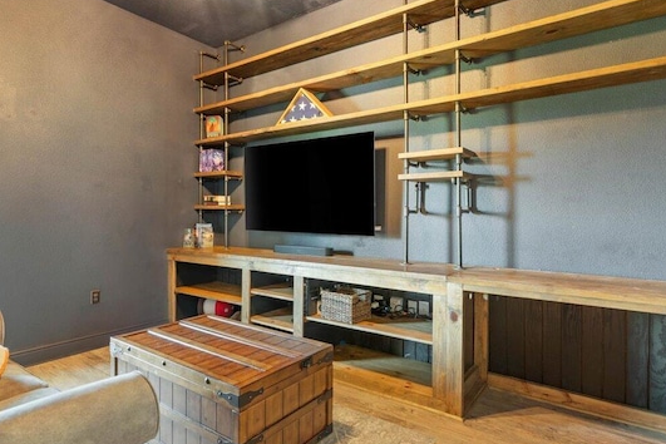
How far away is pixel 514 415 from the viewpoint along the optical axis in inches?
85.1

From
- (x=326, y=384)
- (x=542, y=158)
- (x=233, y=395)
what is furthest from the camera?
(x=542, y=158)

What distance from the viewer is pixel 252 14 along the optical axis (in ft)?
10.5

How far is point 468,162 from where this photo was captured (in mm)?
2557

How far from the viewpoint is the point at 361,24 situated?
262cm

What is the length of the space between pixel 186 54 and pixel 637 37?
334 centimetres

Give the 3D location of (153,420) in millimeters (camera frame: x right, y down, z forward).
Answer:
(-503, 556, 1130)

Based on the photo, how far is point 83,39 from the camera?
9.57ft

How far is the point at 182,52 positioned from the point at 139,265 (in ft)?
6.38

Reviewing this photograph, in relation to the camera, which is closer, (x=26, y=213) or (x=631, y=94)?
(x=631, y=94)

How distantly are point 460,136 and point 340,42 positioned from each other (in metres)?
1.15

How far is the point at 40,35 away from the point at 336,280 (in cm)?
264

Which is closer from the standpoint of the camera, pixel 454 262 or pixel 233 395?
pixel 233 395

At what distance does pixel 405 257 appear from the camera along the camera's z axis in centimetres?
255

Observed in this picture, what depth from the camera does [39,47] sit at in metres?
2.69

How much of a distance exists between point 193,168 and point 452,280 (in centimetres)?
265

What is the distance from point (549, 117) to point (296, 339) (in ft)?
6.07

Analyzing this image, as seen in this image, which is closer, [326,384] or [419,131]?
[326,384]

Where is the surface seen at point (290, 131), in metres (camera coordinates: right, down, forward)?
(-0.33, -0.71, 3.09)

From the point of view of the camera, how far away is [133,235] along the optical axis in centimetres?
327

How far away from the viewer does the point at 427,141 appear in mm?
2717

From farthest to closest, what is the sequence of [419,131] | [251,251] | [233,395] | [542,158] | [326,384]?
[251,251] > [419,131] > [542,158] > [326,384] > [233,395]

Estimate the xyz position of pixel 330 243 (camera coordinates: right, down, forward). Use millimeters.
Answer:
(-23, 169, 3139)
